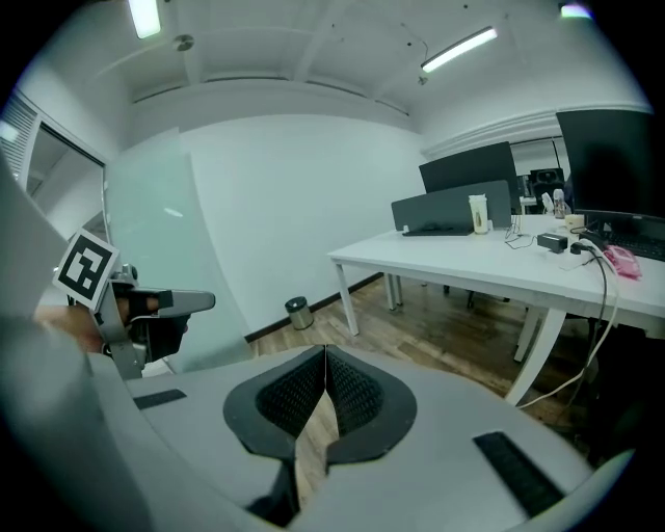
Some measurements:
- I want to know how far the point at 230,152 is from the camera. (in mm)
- The camera is 1289mm from the point at 230,152.
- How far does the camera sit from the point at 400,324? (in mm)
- Estimated at 1271mm.
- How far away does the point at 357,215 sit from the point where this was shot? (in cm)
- I'd estimate 203.8cm.
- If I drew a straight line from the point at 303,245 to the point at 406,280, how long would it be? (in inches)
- ~56.4in
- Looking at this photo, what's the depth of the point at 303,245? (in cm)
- It's roughly 176.9cm from the lens.
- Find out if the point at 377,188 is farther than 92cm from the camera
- Yep
